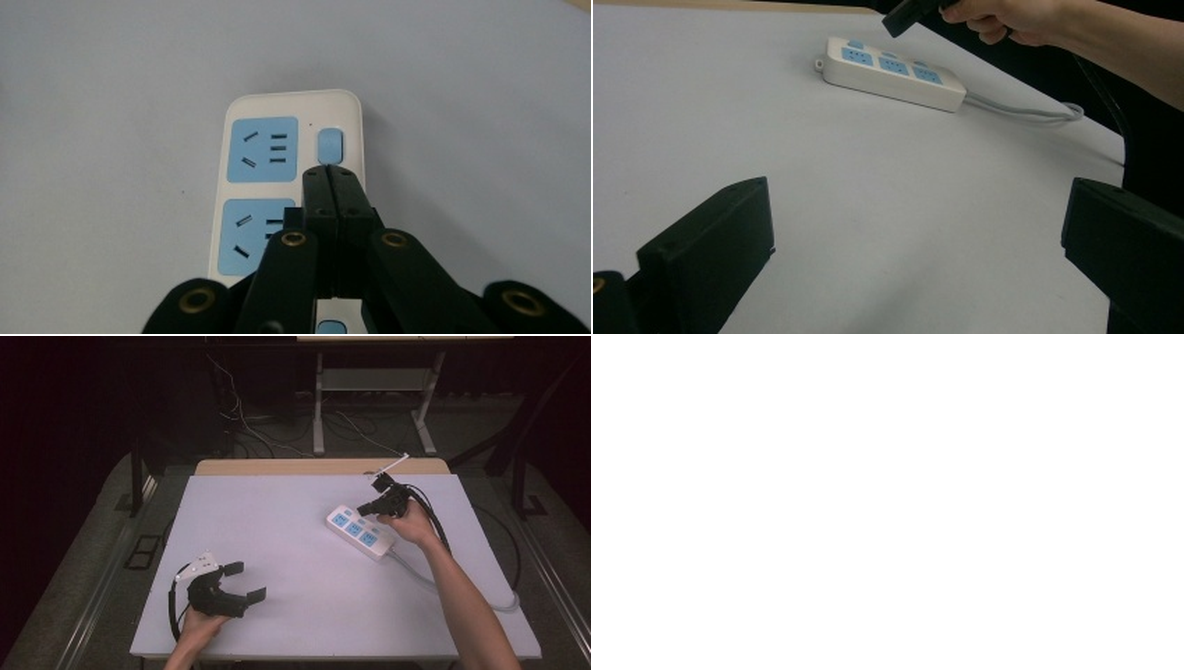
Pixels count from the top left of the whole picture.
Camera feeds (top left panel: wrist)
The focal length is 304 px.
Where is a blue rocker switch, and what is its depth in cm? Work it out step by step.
Location: (330, 145)
Edge pixels: (318, 145), (341, 145)
Size in pixels = 341 - 318 = 23 px
True size ≈ 1.1 cm
Distance from the camera = focal length * true size / size in pixels = 304 * 1.1 / 23 = 14.5 cm
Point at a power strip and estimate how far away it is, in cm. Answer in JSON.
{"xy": [293, 104], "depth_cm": 15.4}
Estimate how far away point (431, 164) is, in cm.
16.0
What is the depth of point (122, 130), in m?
0.204
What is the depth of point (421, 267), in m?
0.060
